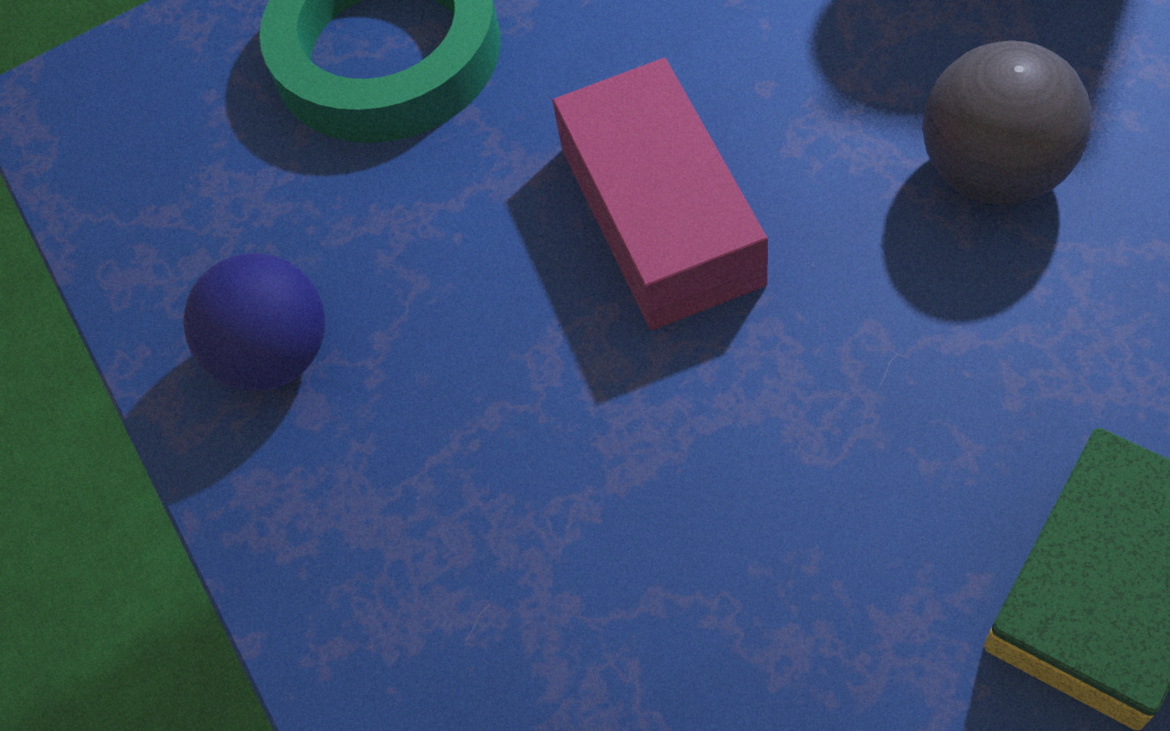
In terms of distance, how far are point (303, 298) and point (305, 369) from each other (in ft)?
0.11

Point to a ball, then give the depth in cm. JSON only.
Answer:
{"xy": [1006, 122], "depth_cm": 54.0}

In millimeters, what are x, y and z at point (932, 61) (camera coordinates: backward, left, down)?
(-634, -160, -140)

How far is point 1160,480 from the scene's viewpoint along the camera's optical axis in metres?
0.50

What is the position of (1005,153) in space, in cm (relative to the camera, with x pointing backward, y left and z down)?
(-54.4, -16.5, -8.3)

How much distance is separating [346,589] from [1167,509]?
0.31 metres

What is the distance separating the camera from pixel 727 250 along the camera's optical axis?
1.811ft

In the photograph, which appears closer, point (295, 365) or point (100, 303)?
point (295, 365)

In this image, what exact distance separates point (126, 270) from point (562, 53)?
0.743ft

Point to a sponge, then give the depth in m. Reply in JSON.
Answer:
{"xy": [1099, 586], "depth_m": 0.480}

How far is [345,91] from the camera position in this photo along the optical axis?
63.1cm

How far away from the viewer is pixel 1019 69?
1.778ft

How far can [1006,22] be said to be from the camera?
2.101ft

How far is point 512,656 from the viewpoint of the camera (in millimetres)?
517

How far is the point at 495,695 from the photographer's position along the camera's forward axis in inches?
20.09

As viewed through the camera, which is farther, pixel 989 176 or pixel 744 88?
pixel 744 88

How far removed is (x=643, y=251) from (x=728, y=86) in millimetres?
125

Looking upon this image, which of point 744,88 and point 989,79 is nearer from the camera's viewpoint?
point 989,79

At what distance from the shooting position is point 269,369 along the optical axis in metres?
0.55
